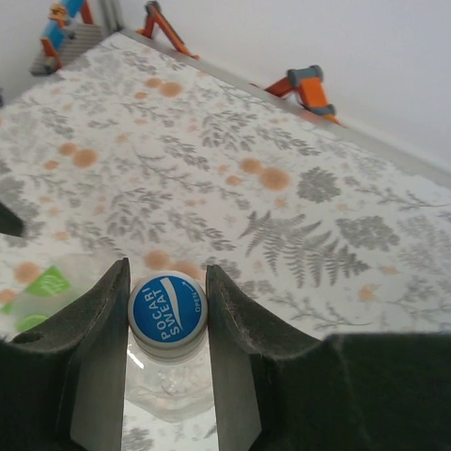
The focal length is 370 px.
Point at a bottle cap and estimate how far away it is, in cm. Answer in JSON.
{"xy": [167, 312], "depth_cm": 12.9}
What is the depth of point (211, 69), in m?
0.687
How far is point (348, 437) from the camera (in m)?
0.038
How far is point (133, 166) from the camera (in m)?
0.567
